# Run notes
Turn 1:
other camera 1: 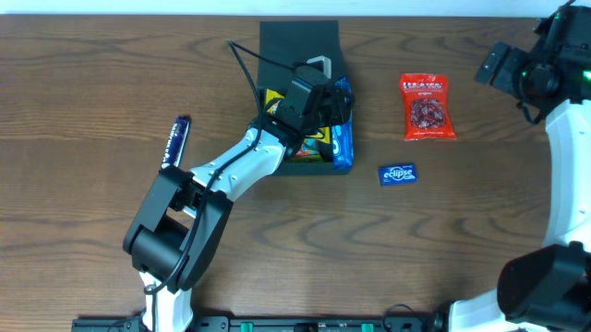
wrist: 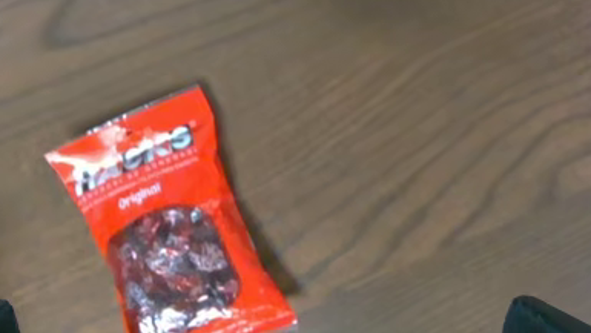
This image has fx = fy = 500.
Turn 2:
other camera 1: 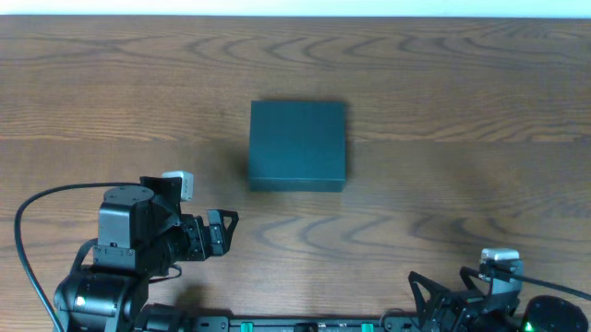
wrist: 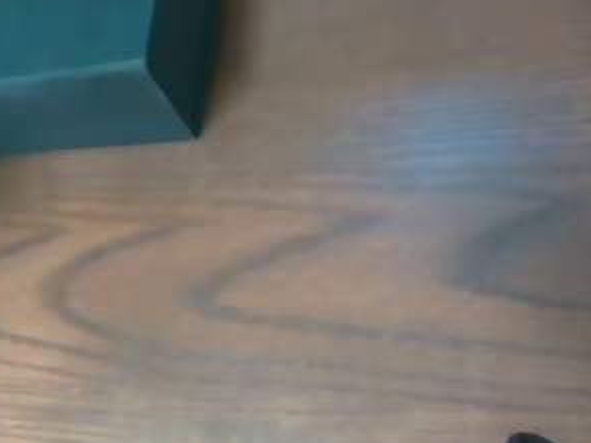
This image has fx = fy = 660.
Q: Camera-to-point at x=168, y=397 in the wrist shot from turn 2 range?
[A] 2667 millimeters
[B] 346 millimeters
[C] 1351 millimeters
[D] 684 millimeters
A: B
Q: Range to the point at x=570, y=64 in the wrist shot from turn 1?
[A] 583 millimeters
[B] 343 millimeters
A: B
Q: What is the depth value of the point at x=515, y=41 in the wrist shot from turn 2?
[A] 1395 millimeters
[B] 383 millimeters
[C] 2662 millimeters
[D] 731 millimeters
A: B
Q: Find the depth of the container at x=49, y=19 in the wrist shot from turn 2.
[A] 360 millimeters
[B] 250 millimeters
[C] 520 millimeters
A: A
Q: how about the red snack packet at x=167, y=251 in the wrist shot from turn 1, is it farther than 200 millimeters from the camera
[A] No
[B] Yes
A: B
